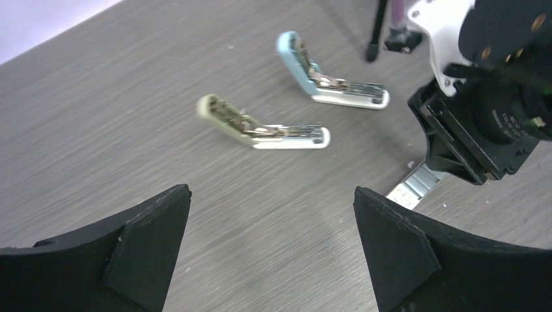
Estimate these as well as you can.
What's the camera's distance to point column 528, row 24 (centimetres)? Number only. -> 12.5
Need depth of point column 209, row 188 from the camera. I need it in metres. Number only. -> 0.387
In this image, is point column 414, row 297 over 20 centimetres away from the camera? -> No
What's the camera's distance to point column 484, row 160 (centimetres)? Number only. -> 22.2
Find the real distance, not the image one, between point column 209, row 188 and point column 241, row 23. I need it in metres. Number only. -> 0.280
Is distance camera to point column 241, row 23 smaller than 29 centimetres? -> No
